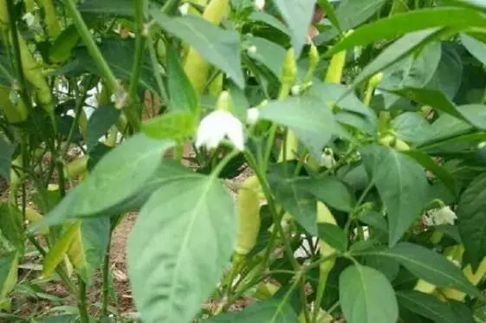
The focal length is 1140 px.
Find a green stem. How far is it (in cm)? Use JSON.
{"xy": [274, 211], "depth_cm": 61.6}
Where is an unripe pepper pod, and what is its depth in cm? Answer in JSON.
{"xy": [324, 250], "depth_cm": 70.8}
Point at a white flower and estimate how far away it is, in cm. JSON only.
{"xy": [220, 130], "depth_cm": 51.5}
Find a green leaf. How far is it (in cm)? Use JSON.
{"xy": [113, 178], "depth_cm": 50.9}
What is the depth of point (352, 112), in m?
0.63
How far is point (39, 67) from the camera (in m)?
0.76
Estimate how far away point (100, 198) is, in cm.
50.7
